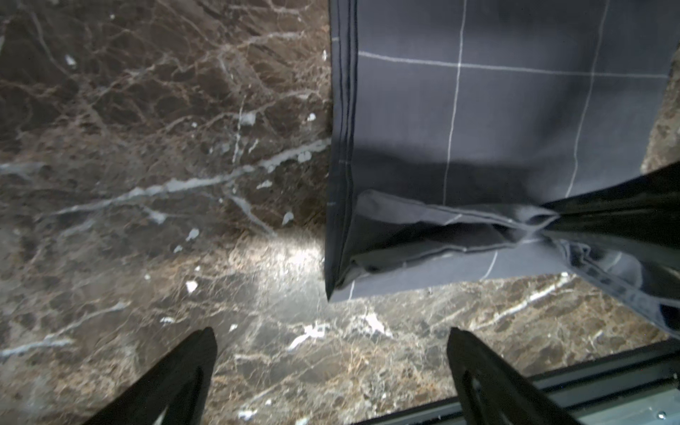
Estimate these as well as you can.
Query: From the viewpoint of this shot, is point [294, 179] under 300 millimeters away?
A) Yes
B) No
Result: A
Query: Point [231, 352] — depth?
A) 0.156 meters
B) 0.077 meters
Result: A
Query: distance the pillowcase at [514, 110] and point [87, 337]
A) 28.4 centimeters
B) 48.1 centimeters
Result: A
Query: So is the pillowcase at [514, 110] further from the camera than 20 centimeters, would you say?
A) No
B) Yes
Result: A
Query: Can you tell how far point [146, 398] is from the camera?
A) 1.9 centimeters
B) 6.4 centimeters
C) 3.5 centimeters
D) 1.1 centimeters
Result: B
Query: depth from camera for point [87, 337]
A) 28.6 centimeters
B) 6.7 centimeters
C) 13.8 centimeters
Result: C
